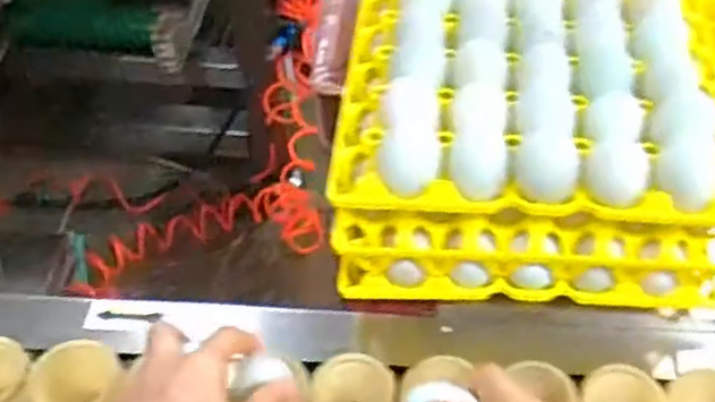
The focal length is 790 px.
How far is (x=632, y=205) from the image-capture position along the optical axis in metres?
0.52

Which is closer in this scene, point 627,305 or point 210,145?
point 627,305

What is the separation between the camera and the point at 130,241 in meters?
1.95

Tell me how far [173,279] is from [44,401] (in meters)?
1.43

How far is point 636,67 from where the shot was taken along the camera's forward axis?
59.8 centimetres

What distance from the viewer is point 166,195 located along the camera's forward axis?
197.2cm

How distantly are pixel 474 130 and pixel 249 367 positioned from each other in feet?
0.72

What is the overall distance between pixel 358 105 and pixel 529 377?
0.804 ft

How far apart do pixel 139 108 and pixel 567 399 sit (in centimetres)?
156.3

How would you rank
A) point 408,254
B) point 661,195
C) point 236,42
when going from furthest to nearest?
point 236,42, point 408,254, point 661,195

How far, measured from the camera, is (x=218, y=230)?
1.99 m

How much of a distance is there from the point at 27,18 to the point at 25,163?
31.5 cm

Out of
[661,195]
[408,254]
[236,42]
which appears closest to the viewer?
[661,195]

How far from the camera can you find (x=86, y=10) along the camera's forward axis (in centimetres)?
183.8

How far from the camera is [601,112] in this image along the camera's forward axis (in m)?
0.56

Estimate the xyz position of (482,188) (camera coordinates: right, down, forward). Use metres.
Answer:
(0.085, -0.008, 0.534)

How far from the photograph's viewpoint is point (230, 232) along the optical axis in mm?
1992

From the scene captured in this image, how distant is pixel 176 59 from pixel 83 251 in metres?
0.51

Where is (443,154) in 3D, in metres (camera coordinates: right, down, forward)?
(0.059, -0.031, 0.543)

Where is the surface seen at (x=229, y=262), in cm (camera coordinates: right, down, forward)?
(-30.9, 15.3, 199.6)

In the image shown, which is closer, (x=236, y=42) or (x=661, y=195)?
(x=661, y=195)

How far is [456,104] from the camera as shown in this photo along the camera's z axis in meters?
0.56

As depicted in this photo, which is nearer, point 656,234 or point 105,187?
point 656,234
